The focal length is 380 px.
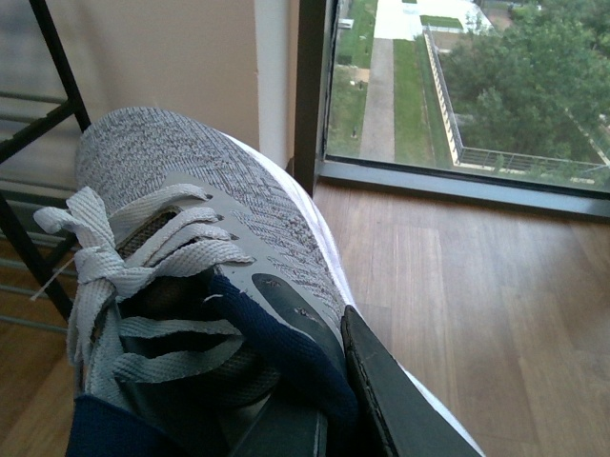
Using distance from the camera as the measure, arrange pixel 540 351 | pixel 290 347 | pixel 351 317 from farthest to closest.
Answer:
pixel 540 351, pixel 351 317, pixel 290 347

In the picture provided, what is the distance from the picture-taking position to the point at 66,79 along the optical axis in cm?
56.3

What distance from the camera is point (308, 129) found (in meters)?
0.78

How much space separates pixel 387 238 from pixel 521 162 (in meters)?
0.48

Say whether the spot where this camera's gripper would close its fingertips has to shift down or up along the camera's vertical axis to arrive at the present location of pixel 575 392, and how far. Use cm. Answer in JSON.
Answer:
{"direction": "down", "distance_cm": 26.0}

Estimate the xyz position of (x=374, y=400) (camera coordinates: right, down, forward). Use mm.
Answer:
(12, 29, 65)

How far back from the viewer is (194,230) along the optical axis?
101mm

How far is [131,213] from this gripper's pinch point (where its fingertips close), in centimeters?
6.9

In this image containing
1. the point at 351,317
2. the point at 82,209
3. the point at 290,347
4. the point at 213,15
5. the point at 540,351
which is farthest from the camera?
the point at 540,351

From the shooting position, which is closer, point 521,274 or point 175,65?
point 175,65

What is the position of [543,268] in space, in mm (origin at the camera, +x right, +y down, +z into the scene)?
(560, 85, 885)

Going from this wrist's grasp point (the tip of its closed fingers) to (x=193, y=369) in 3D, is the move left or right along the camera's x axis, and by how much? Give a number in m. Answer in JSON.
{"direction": "left", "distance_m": 0.033}

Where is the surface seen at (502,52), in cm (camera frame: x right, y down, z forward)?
(45.1, -41.2, 85.8)

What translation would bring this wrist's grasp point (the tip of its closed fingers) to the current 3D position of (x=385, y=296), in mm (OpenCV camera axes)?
(155, 107, 673)

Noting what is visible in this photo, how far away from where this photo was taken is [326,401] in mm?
64

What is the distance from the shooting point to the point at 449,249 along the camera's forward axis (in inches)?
35.46

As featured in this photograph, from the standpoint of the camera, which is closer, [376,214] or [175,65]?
[175,65]

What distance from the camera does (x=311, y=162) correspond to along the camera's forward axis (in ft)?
2.62

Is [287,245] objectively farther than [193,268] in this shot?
Yes

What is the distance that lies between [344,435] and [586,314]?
939 mm

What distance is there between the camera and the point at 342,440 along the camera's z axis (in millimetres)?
67

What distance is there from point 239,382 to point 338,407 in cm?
3.1

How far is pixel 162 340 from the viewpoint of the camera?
9.2cm

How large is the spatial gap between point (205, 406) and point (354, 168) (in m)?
1.02

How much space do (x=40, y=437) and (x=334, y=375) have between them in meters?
0.76

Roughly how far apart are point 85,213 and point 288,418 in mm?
85

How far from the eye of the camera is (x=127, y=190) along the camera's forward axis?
0.14m
